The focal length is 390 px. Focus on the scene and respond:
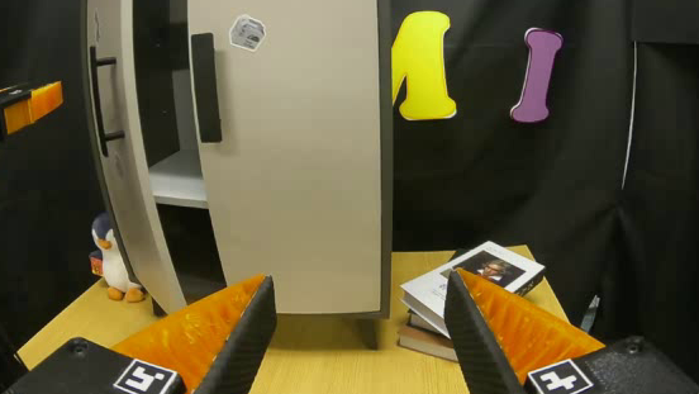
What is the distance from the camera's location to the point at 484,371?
0.325 feet

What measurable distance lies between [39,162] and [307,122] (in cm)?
91.4

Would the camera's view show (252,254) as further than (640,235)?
No

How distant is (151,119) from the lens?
0.668 m

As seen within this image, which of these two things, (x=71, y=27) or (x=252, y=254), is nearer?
(x=252, y=254)

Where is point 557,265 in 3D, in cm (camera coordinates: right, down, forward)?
(66.1, 27.1, 107.6)

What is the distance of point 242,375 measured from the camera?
10.6 cm

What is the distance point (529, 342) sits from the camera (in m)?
0.098

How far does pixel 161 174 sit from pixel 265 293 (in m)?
0.571

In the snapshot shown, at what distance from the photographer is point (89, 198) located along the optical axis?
3.216 ft

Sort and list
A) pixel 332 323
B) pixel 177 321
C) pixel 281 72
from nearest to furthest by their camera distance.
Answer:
pixel 177 321 < pixel 281 72 < pixel 332 323

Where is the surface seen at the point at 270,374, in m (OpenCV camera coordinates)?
(-0.131, 0.345, 0.567)

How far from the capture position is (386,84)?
43.3 cm

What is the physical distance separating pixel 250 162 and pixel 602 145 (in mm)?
965

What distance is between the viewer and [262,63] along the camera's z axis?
0.407 m

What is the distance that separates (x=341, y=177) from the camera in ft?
1.544

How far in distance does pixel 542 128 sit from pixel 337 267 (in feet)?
2.391

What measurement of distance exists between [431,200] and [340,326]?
1.611 ft

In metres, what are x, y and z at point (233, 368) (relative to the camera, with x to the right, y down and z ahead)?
(-0.034, 0.060, 0.100)

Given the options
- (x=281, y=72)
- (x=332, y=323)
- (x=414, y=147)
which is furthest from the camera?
(x=414, y=147)

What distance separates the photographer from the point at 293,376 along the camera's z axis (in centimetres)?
56.3

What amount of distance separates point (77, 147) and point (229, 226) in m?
0.799
